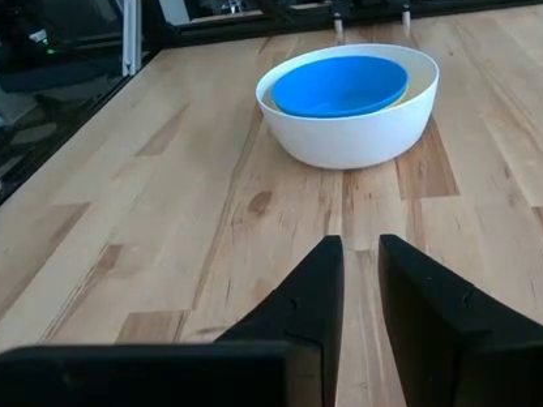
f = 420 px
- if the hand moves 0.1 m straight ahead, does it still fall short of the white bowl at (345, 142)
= Yep.
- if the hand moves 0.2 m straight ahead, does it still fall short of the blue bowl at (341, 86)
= Yep.
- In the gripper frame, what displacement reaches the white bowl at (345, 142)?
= Right by 0.007 m; down by 0.032 m; forward by 0.217 m.
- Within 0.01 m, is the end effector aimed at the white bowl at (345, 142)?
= Nope.
